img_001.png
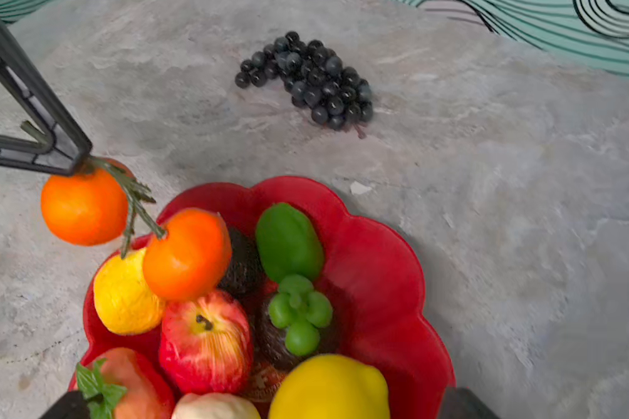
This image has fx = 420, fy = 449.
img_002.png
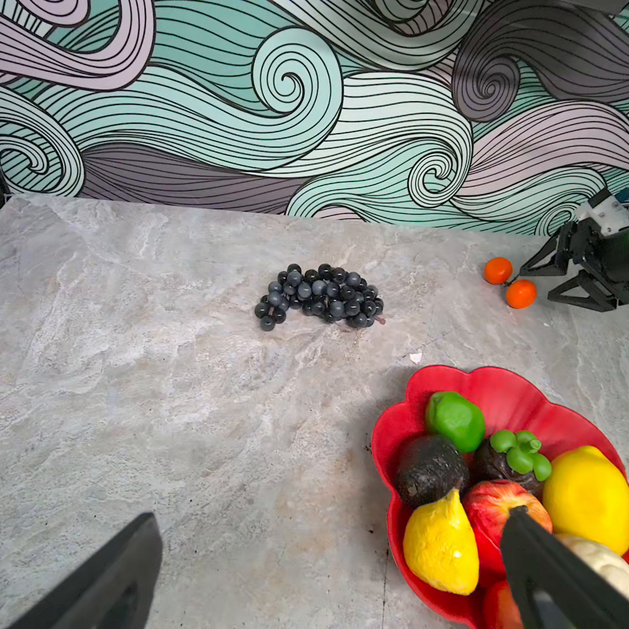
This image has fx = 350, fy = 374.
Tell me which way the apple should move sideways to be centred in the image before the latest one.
right
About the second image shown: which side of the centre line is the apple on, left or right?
right
